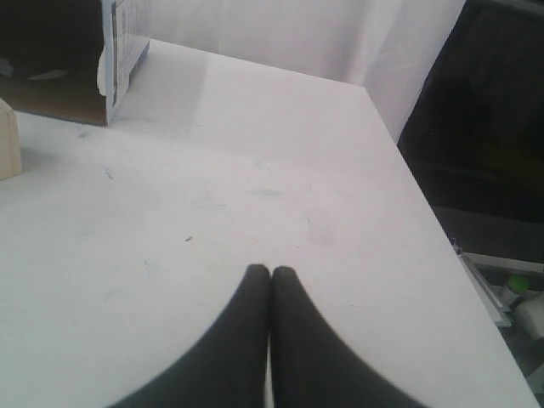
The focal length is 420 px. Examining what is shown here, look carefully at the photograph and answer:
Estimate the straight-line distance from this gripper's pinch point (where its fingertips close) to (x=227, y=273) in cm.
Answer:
22.0

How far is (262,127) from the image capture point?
21.65 inches

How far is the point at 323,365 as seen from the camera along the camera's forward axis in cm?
7.1

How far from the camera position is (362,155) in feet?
1.820

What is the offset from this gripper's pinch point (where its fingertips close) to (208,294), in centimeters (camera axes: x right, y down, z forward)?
(-4.6, 4.9, 19.4)

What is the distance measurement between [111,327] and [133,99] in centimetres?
32.6

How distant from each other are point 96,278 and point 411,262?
0.911 ft

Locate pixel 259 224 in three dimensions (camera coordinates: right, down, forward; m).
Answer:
(-0.010, 0.036, 0.391)

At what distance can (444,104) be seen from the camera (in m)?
2.025

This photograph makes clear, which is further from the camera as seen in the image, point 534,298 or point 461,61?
point 461,61

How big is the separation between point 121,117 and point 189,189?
5.68 inches

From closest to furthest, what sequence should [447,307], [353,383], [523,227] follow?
[353,383] → [447,307] → [523,227]

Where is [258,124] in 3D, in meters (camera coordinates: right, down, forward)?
(-0.015, -0.081, 0.552)

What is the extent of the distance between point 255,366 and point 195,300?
24.9 cm

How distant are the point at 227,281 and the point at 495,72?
200.4 cm

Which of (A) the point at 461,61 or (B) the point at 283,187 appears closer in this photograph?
(B) the point at 283,187

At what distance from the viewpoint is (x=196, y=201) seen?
15.57 inches

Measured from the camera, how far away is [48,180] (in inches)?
14.56

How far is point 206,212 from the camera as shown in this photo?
0.387m

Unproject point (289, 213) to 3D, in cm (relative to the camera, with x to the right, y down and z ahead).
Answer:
(1.9, 2.8, 41.5)

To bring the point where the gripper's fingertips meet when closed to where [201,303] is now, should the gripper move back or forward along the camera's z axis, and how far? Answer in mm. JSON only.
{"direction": "forward", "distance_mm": 186}

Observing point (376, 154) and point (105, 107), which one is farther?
point (376, 154)

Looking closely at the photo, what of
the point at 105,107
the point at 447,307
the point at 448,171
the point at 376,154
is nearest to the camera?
the point at 447,307

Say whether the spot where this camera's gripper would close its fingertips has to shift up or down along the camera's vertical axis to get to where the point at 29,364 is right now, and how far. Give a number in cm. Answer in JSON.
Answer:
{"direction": "down", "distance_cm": 7.1}

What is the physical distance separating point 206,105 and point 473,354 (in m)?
0.411

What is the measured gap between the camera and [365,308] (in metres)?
0.340

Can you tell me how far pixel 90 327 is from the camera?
10.69 inches
